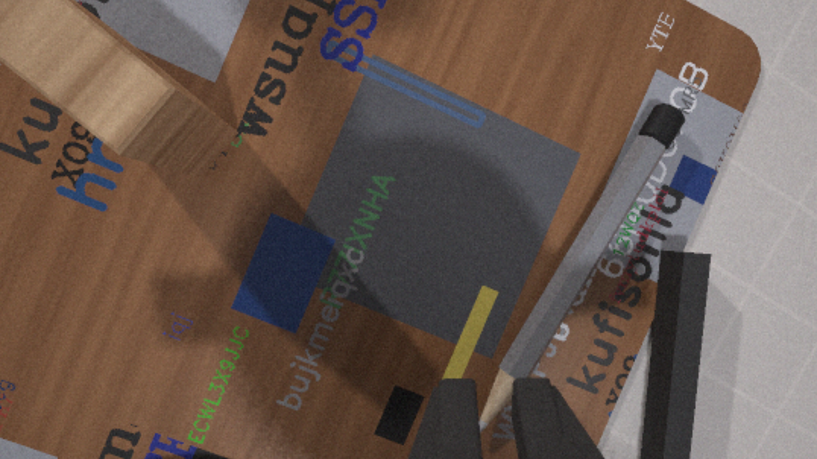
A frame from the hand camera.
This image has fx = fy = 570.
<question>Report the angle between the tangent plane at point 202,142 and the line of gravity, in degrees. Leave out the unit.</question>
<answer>0</answer>
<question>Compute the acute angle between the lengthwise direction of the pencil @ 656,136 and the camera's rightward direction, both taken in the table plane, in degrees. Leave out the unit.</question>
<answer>59</answer>
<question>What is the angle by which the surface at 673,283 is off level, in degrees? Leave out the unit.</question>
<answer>89</answer>
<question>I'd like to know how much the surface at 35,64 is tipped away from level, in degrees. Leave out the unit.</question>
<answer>0</answer>
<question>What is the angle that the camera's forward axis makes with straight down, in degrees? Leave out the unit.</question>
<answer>3</answer>
